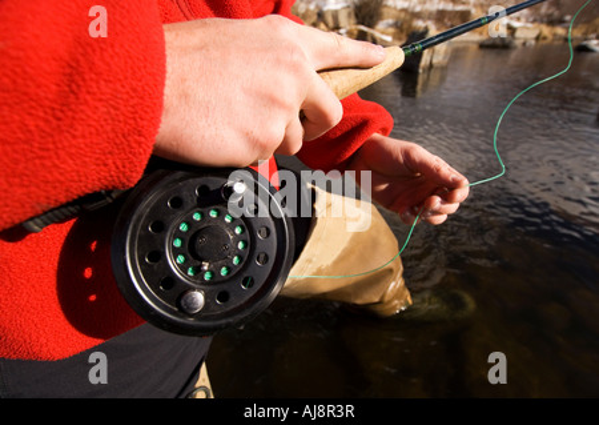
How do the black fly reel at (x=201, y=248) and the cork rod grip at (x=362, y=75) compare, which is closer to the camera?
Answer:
the black fly reel
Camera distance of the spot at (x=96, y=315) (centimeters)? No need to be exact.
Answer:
23 centimeters
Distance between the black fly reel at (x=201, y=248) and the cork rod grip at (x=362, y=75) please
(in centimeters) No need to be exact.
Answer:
15 centimeters
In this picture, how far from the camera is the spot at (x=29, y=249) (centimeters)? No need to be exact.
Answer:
19 centimeters
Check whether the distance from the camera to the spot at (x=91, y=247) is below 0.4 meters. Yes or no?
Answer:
yes
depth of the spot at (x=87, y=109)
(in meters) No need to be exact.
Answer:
0.16 meters
